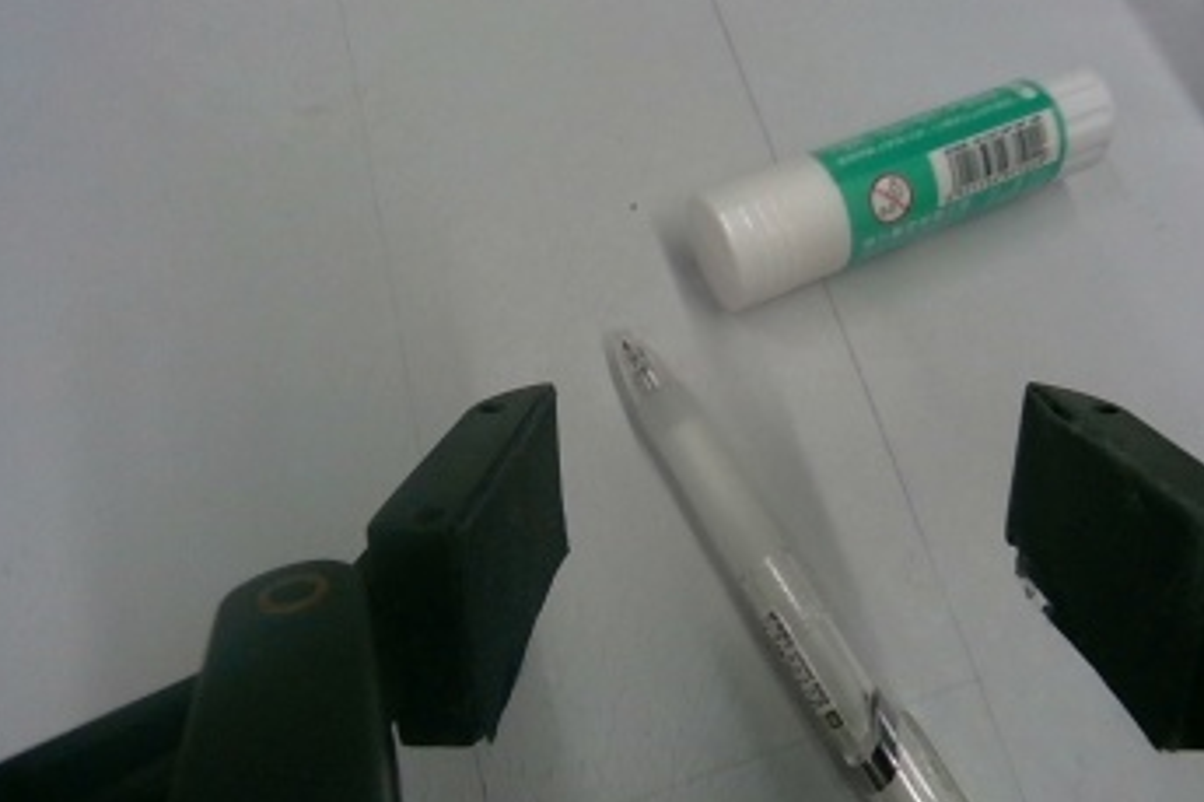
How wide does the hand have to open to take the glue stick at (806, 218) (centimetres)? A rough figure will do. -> 2 cm
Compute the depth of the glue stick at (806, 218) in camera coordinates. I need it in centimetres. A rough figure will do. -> 15 cm
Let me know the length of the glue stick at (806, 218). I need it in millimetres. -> 99 mm
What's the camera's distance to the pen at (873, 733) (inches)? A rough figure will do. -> 5 in
